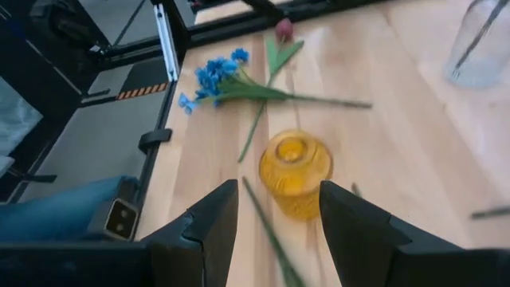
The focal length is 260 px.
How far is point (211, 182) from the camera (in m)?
0.355
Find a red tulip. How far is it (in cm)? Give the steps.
Location: (284, 29)
Opposite edges: (284, 18), (284, 41)
Apparent size = 41 - 18 = 23 px
Actual size ≈ 4.7 cm
Distance from the camera = focal length · actual size / apparent size = 260 · 4.7 / 23 = 53.1 cm
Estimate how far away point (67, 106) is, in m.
2.109
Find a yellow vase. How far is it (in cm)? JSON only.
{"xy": [296, 162], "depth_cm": 22.7}
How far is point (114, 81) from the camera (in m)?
2.292
